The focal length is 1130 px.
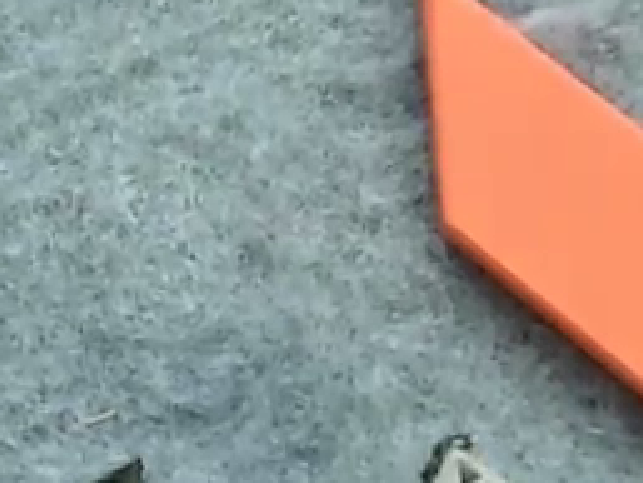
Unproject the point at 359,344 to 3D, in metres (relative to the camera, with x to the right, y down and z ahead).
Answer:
(0.005, 0.014, 0.154)

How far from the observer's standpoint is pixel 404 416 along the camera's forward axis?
0.152 metres

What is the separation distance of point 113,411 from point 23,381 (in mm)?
13

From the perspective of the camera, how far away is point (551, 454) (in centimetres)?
15.2

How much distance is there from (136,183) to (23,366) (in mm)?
30

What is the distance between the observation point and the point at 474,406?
0.153 m

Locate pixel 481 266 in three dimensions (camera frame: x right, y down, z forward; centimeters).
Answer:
(2.1, 0.3, 15.5)

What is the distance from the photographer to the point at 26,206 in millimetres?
157

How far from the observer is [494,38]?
151 millimetres

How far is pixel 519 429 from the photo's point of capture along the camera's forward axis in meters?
0.153

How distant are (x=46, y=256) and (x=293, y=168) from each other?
3.7 centimetres

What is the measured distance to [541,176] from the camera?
0.148 metres

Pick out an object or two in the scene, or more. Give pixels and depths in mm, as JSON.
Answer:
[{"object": "orange wooden parallelogram", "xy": [584, 211], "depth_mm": 148}]

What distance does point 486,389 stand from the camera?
0.503 ft
